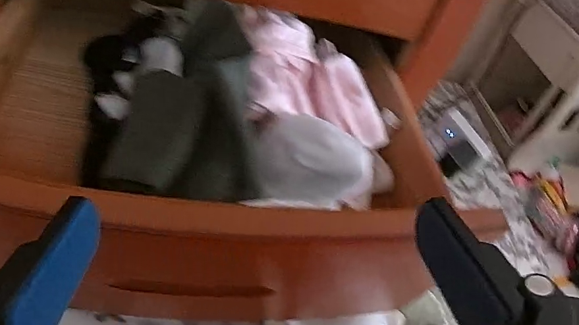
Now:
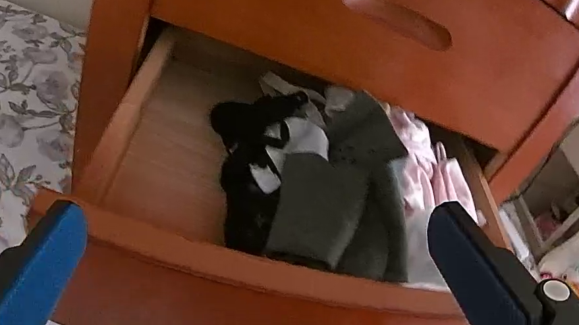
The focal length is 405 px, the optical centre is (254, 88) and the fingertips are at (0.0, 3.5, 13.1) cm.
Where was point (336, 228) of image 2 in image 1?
[165, 144]
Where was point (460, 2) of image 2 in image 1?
out of view
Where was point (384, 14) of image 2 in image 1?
out of view
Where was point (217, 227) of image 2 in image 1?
[78, 164]
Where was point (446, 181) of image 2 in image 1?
[327, 81]
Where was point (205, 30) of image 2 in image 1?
out of view
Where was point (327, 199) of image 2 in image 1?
[158, 115]
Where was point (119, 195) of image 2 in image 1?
out of view
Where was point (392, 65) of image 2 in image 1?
out of view
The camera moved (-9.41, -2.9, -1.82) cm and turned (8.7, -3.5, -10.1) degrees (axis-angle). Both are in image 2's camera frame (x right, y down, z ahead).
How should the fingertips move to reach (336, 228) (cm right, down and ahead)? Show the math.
Match in image 1: (165, 144)
Lens distortion: small
Without the rotation = (165, 144) rotated by (-8.7, 3.5, 10.1) degrees = (174, 192)
Parallax in x = 174 − 336 = -162 px
Pixels from centre = 174 − 254 = -80 px
Depth = (focal length × move right − pixels from centre × move ahead) ÷ parallax = (405 × (-9.41) − (-80) × (-1.82)) ÷ (-162) = (-3811.05 − 145.6) ÷ (-162) = -3956.65 ÷ (-162) = 24.4 cm
Right of the camera ≈ 5.2 cm
Down from the camera ≈ 8.9 cm
From the fingertips = (right, down, depth) − fingertips = (5.2, 8.9, 24.4) − (0.0, 3.5, 13.1) = (5.2, 5.4, 11.3) cm
Between the fingers? no
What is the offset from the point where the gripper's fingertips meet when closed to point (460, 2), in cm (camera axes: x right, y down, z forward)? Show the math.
Match in image 1: out of view, so can't triangulate
Depth ≈ 28.5 cm
Right of the camera ≈ 16.3 cm
Down from the camera ≈ -6.8 cm
From the fingertips = (right, down, depth) − fingertips = (16.3, -6.8, 28.5) − (0.0, 3.5, 13.1) = (16.3, -10.3, 15.4) cm
Between the fingers? no
